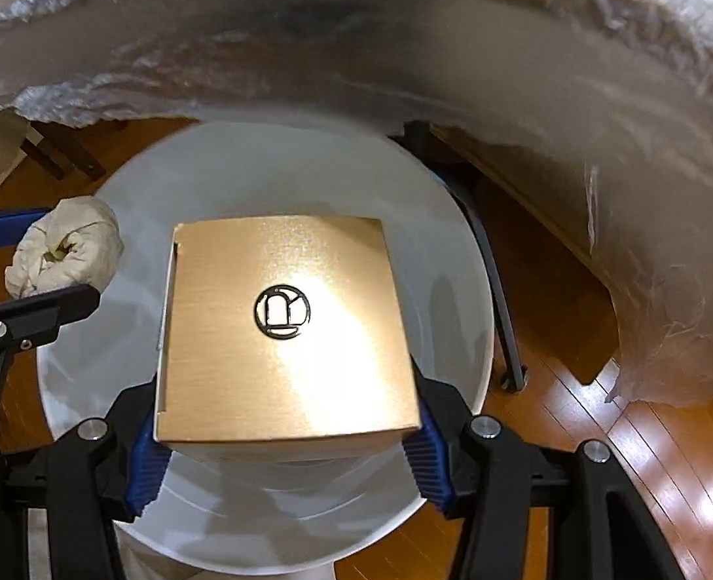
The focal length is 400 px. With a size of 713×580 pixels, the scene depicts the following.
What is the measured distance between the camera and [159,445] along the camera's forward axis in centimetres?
7.8

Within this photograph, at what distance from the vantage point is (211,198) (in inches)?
10.32

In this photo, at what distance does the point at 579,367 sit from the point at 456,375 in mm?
748

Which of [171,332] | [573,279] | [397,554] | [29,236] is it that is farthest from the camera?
[573,279]

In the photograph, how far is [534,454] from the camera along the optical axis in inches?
2.97

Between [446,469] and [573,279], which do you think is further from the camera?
[573,279]

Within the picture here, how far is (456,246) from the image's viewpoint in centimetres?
18.4

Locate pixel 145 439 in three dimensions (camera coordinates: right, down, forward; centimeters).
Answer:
(-4.3, 3.3, 7.2)

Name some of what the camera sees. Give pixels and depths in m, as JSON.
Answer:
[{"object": "gold cardboard box", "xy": [282, 329], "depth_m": 0.086}]

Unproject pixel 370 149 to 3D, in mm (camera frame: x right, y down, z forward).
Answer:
(9, -72, 201)

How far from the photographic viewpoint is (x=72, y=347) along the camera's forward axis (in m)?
0.219

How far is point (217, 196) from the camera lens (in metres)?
0.262

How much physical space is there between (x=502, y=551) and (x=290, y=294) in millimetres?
68

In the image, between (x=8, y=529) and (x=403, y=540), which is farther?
(x=403, y=540)

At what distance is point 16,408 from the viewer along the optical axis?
793mm

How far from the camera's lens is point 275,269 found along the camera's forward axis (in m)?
0.092

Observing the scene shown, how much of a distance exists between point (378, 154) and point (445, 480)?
168mm
